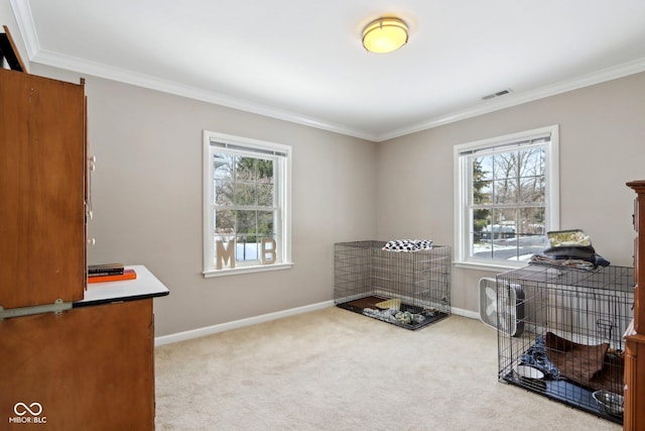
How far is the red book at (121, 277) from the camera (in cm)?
181.4
